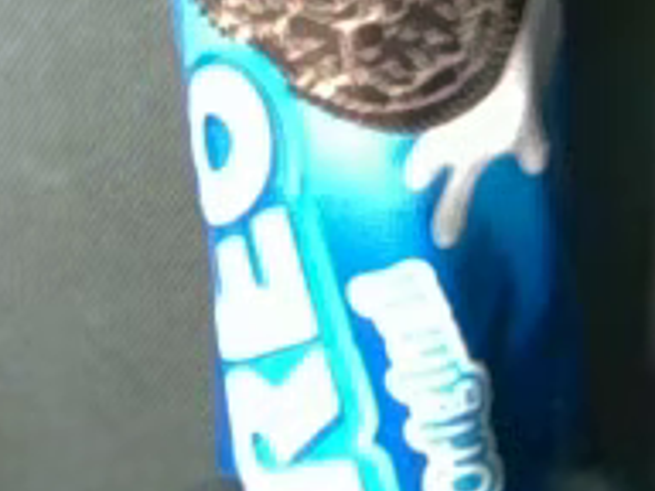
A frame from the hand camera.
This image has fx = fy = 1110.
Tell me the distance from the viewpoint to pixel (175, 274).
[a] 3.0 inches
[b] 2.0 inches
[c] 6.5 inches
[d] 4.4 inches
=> c
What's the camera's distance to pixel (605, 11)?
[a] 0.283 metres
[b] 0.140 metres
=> b
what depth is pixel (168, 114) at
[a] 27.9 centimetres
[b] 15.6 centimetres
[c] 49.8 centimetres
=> b
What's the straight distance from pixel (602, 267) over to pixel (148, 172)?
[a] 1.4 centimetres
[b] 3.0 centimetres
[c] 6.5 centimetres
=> c
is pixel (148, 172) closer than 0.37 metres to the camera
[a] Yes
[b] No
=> a
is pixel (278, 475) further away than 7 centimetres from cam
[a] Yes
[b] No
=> a
